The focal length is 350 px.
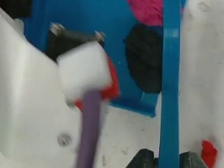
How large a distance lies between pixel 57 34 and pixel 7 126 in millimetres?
43

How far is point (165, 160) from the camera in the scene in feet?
0.393

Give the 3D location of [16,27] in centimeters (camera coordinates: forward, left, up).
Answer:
(15.9, 3.9, 2.3)

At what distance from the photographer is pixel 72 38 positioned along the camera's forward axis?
0.508 ft

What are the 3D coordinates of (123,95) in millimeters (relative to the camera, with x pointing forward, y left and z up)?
(313, -11, -10)

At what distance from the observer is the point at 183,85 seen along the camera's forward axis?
0.298 m

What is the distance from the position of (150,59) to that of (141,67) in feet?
0.039

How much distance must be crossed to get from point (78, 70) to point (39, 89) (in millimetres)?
18

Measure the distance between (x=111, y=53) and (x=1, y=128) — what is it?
0.165 metres

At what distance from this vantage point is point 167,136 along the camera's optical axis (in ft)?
0.412

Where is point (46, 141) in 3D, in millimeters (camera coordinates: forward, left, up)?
(159, 28, -25)

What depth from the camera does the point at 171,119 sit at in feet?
0.421

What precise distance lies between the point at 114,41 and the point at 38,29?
6.4cm

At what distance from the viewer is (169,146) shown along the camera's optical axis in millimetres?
123

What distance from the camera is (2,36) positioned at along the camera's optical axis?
15.6 centimetres

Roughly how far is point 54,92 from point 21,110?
15mm

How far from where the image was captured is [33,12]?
305 millimetres

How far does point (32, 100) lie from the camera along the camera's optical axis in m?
0.151
